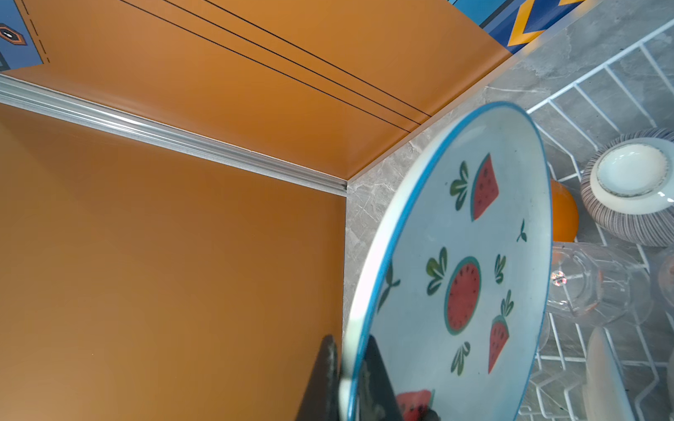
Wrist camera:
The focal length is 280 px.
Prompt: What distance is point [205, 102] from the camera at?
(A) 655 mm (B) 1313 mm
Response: A

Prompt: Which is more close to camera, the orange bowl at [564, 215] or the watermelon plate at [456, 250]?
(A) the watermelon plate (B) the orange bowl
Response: A

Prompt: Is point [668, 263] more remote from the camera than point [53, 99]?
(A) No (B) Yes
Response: A

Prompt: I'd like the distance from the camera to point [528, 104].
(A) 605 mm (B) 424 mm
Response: B

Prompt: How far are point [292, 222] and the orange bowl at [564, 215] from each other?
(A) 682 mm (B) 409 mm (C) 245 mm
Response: A

